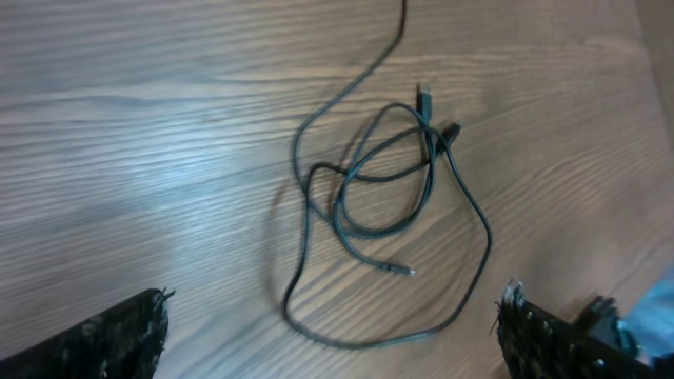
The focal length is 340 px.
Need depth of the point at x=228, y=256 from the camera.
about 24.4 cm
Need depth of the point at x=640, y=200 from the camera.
about 59.1 cm
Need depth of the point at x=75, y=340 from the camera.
about 6.4 cm
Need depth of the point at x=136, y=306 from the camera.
about 8.1 cm
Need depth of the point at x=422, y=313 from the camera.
about 32.6 cm
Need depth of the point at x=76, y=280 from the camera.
about 20.0 cm
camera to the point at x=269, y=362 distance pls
about 25.1 cm
